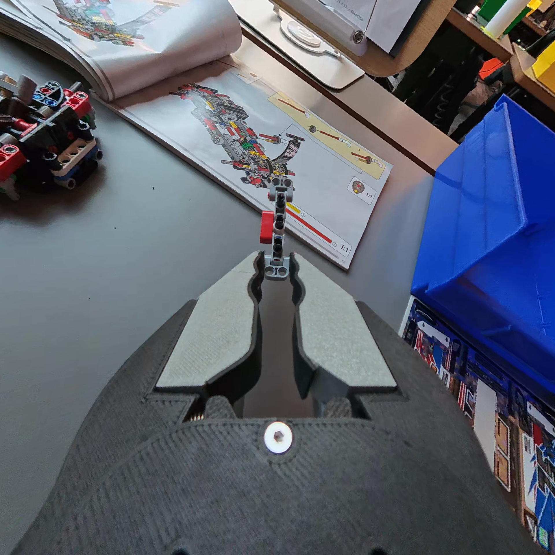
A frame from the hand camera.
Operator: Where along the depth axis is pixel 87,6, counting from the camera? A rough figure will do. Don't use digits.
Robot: twenty-two centimetres
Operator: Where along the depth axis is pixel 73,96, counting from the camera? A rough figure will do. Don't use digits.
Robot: sixteen centimetres
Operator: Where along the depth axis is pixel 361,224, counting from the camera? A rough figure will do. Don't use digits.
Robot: twenty-five centimetres
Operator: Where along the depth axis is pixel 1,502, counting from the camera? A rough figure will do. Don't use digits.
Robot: ten centimetres
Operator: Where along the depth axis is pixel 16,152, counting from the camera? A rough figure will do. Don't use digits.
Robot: thirteen centimetres
